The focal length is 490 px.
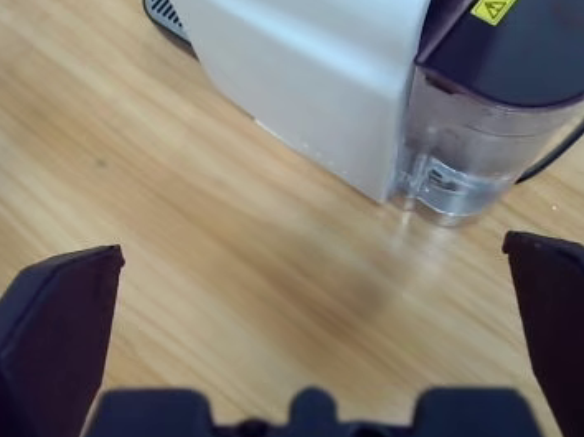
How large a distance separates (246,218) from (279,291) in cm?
6.3

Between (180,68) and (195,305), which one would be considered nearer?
(195,305)

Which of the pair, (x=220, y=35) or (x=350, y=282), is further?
(x=350, y=282)

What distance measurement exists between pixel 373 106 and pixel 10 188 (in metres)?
0.318

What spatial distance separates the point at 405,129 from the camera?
0.871ft

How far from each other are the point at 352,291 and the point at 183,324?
12.6cm

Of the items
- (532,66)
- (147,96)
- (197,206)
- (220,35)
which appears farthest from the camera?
(147,96)

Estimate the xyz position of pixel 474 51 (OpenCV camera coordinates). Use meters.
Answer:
(0.076, -0.069, 0.210)

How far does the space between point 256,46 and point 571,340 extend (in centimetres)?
25.5

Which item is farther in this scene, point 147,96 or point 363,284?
point 147,96

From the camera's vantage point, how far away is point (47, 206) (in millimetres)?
405

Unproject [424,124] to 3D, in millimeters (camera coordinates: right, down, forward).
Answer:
(66, -46, 247)

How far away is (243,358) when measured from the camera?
0.344 metres

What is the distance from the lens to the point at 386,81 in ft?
0.762

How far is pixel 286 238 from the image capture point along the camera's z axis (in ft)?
1.215

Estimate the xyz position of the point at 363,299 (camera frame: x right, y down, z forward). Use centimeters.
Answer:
(5.2, 5.8, 34.7)

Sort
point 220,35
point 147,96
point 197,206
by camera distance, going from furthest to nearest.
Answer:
1. point 147,96
2. point 197,206
3. point 220,35

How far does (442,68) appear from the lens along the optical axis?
20.9 cm

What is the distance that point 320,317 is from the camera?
34.7 cm

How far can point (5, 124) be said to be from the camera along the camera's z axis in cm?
43.6

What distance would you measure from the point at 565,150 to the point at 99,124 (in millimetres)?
367

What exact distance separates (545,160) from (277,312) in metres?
0.226

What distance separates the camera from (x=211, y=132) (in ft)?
1.341
